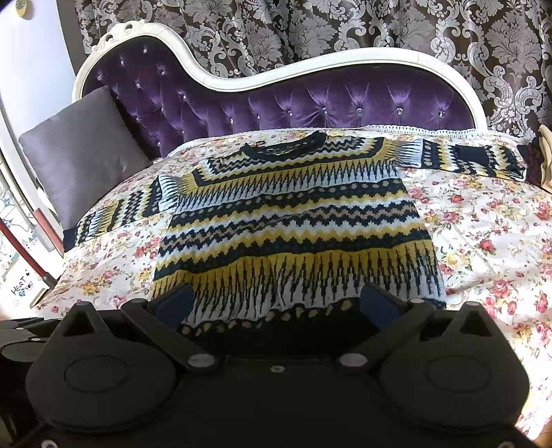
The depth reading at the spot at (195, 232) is 38.1 centimeters.
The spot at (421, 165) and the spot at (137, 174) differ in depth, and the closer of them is the spot at (421, 165).
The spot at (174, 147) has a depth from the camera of 80.7 centimeters.
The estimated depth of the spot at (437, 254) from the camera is 25.3 centimeters.
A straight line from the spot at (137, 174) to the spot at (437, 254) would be 78.9 centimeters long.
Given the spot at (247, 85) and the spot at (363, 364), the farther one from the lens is the spot at (247, 85).
